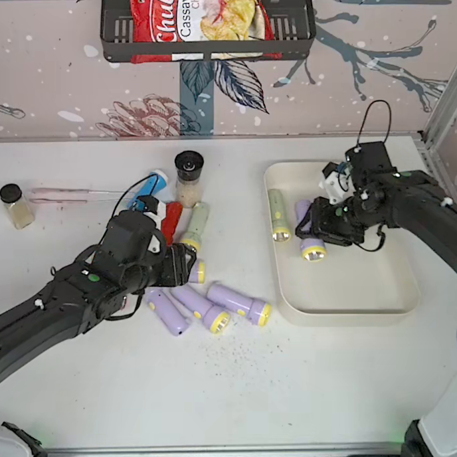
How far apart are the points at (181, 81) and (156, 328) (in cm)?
57.8
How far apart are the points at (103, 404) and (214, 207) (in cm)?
46.4
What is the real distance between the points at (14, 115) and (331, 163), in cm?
78.0
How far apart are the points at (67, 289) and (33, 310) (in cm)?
6.7
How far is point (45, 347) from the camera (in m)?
0.544
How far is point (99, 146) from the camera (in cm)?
126.3
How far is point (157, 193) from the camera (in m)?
1.118
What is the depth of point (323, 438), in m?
0.795
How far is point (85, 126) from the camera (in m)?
1.259
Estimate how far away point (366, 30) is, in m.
1.060
